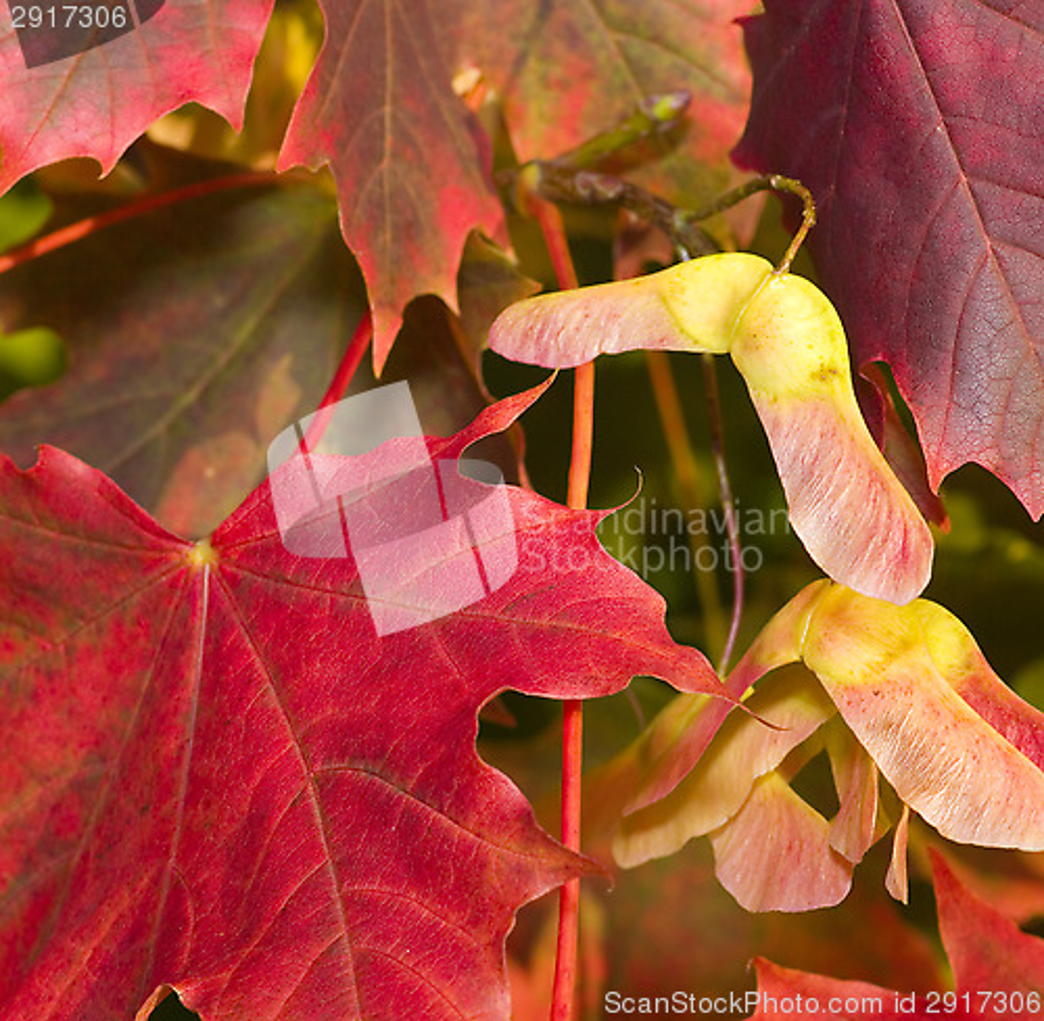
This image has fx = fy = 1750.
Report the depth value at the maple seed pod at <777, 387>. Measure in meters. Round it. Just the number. 0.22
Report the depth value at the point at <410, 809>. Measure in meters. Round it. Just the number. 0.22
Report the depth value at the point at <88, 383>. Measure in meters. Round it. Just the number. 0.29
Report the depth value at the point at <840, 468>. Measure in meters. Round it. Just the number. 0.21
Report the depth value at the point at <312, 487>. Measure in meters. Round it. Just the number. 0.23
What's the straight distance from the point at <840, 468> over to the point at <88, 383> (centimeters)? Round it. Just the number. 13
